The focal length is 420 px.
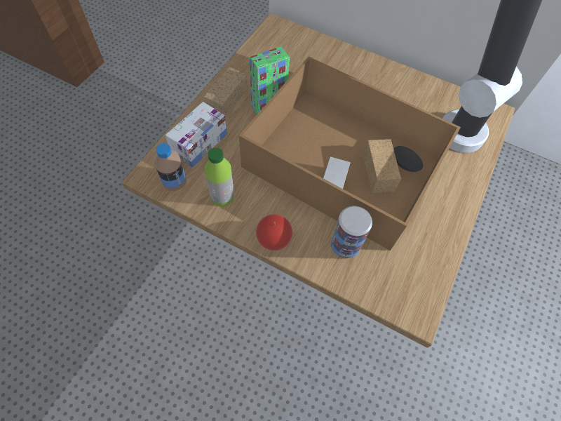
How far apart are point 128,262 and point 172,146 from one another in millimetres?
853

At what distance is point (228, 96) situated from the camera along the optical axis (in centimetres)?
105.8

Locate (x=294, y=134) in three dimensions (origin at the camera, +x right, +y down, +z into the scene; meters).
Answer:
(0.037, -0.194, 1.068)

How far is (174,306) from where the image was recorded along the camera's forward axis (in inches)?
62.85

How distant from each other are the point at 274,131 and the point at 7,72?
1.821 meters

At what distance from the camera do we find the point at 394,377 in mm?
1503

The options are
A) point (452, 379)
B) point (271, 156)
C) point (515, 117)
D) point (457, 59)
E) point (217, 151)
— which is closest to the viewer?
point (217, 151)

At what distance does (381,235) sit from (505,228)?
3.905 feet

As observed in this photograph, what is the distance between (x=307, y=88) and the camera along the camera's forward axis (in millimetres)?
1118

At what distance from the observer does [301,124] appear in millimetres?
1084

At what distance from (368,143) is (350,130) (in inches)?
4.18

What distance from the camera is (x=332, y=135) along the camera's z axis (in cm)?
107.1

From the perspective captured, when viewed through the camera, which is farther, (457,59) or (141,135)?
(141,135)

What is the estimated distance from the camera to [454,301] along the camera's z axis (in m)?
1.649

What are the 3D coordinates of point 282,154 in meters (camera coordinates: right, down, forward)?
(0.006, -0.140, 1.037)

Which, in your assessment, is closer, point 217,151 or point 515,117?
point 217,151

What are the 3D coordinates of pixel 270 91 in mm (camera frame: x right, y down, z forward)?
(-25, -294, 1035)

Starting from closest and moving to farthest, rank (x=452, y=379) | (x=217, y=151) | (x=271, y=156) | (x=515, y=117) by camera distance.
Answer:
(x=217, y=151)
(x=271, y=156)
(x=452, y=379)
(x=515, y=117)

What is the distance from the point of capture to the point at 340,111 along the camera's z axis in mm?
1110

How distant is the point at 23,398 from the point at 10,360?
0.490ft

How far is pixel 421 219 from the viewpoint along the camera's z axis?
0.966m

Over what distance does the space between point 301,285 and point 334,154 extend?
2.477ft

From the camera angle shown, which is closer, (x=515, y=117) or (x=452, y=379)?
(x=452, y=379)
